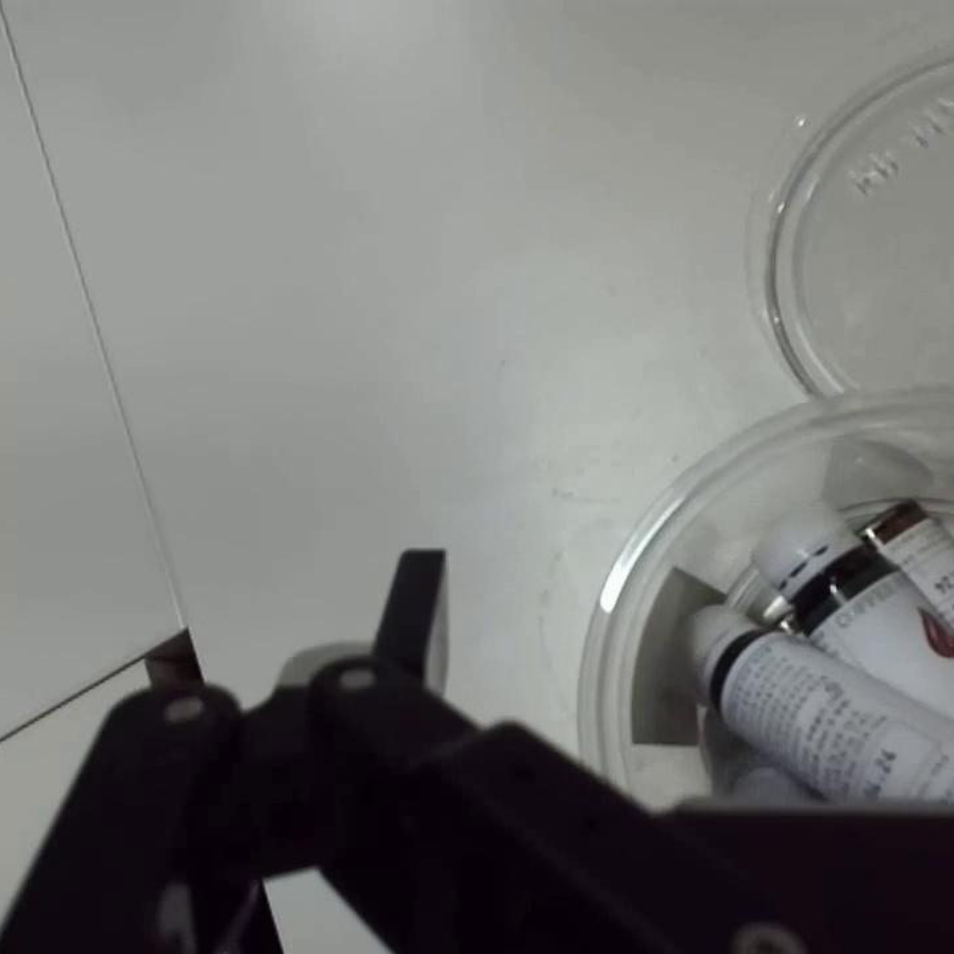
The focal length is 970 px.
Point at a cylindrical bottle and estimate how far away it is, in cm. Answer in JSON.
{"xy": [859, 740], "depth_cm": 17.8}
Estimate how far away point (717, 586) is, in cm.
23.4
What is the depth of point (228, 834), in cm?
10.9
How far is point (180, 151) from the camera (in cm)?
36.3
